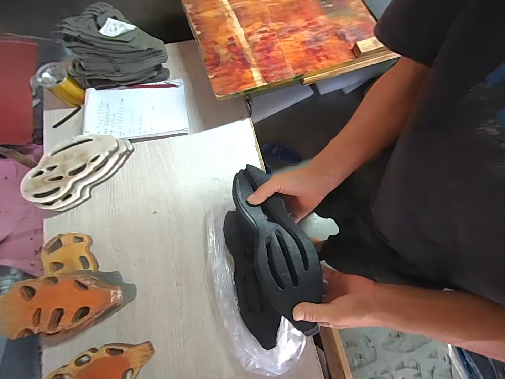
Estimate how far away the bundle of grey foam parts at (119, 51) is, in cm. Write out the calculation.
Opposite edges: (61, 43), (165, 44)
Real span ≈ 28.5 cm
Apparent span = √((165 - 61)² + (44 - 43)²) = 104 px
Focal length ≈ 230 px
Depth = focal length · real span / apparent span = 230 · 28.5 / 104 = 63.0 cm
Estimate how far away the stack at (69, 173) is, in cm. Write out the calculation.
Opposite edges: (36, 206), (109, 135)
Real span ≈ 25.8 cm
Apparent span = √((109 - 36)² + (206 - 135)²) = 102 px
Depth = focal length · real span / apparent span = 230 · 25.8 / 102 = 58.2 cm
